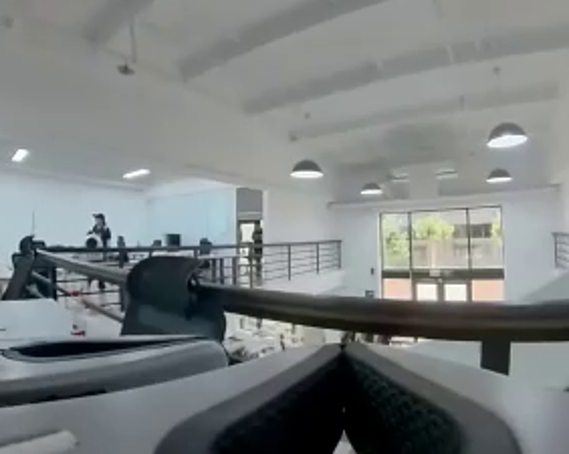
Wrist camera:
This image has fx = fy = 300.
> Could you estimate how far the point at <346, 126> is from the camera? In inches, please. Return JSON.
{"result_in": 201.0}
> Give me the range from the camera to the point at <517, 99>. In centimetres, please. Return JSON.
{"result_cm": 342.1}
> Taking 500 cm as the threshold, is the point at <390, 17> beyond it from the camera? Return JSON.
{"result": false}
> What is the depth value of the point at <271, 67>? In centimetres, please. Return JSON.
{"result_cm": 403.6}
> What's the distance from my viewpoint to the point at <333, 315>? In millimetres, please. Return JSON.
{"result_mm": 697}
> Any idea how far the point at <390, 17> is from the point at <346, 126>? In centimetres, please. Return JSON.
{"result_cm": 237.9}
